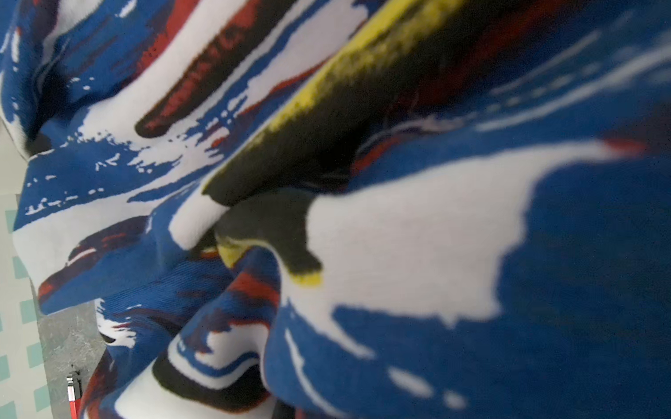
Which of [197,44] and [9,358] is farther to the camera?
[9,358]

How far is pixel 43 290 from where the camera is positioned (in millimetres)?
130

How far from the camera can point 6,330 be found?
0.382 meters

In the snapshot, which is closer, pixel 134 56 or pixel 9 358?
pixel 134 56

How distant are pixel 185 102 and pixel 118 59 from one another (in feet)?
0.120

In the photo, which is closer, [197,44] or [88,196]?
[197,44]

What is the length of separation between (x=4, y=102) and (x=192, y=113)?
107mm

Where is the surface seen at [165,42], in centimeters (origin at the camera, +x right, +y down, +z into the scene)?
(-5.6, -5.1, 9.4)

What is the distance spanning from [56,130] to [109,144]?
39 millimetres

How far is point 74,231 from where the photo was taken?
12.4 cm

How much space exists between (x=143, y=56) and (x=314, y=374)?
0.113m

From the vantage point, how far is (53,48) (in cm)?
11.3

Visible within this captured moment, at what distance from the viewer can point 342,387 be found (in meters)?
0.063

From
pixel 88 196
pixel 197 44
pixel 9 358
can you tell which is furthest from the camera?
pixel 9 358

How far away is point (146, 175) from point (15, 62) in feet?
0.228

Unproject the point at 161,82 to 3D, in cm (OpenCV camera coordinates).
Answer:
(-6.0, -4.1, 9.9)

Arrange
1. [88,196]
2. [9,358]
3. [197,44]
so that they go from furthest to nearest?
1. [9,358]
2. [88,196]
3. [197,44]

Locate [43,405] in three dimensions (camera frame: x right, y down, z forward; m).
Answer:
(-0.448, 0.282, 0.403)

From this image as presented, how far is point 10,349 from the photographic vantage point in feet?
1.256

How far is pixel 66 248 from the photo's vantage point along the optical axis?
4.92 inches

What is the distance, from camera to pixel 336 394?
63 millimetres

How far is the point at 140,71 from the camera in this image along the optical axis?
10.4cm
